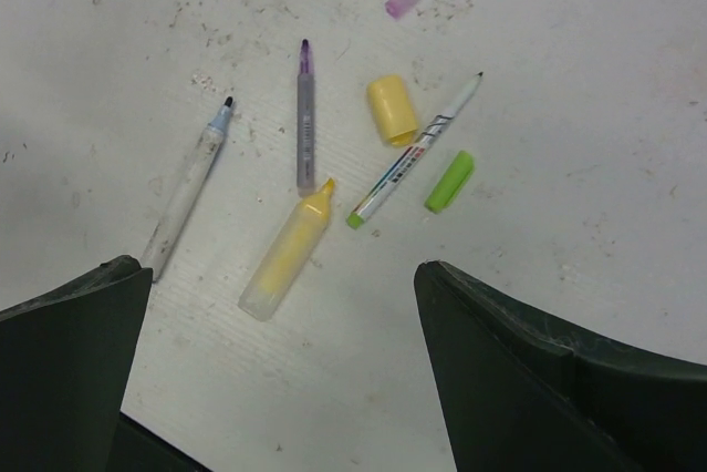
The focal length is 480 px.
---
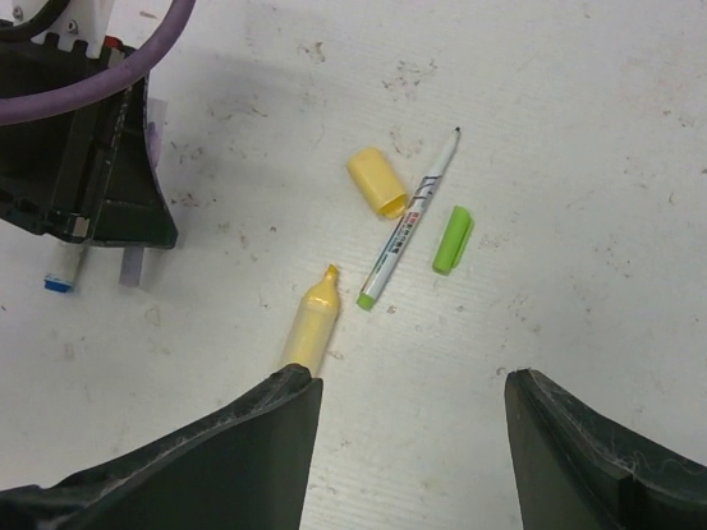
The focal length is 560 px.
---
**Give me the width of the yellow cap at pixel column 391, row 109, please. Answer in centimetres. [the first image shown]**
2.6 cm

